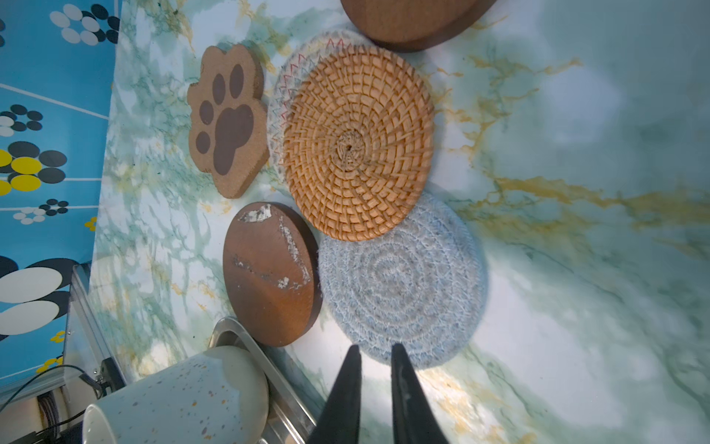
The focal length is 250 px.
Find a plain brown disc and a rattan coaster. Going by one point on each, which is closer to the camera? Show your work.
Plain brown disc: pixel (270, 267), depth ≈ 19.4 cm
Rattan coaster: pixel (358, 148), depth ≈ 14.7 cm
Compare the depths: 14.7 < 19.4
Closer to the camera: rattan coaster
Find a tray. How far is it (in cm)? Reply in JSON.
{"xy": [289, 427], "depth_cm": 21.0}
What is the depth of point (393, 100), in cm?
13.5
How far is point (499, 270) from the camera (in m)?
0.127
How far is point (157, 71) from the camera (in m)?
0.288
